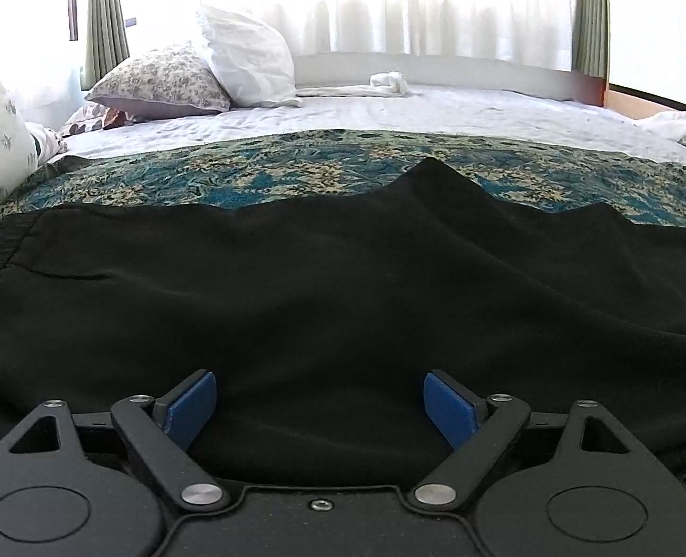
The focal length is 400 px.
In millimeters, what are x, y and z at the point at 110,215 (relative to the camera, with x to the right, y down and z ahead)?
(-162, -45, 244)

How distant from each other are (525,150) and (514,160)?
3.20 inches

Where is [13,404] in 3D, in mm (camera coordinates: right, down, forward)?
(-137, 53, 118)

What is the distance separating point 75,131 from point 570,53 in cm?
208.8

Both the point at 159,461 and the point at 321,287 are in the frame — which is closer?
the point at 159,461

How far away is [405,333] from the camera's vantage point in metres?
0.175

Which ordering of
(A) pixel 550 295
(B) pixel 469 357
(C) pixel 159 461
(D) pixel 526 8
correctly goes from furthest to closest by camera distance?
(D) pixel 526 8 → (A) pixel 550 295 → (B) pixel 469 357 → (C) pixel 159 461

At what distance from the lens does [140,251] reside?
220 mm

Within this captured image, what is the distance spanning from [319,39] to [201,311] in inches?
63.11

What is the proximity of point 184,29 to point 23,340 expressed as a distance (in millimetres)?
1685

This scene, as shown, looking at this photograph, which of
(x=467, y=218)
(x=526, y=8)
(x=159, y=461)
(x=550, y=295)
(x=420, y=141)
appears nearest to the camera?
(x=159, y=461)

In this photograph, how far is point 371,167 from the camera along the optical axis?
42.1cm

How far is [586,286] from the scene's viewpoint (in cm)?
20.6

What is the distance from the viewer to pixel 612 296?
0.652 feet

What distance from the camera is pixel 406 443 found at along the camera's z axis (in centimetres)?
12.9

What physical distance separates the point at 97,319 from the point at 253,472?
0.110 meters

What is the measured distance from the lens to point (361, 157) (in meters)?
0.461

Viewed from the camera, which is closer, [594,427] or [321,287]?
[594,427]

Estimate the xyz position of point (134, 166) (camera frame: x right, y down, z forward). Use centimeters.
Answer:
(-29.2, -16.0, 49.4)

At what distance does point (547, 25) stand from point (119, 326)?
6.536 ft

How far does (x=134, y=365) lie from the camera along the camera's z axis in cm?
15.0

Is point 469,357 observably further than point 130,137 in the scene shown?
No

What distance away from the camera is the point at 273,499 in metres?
0.058
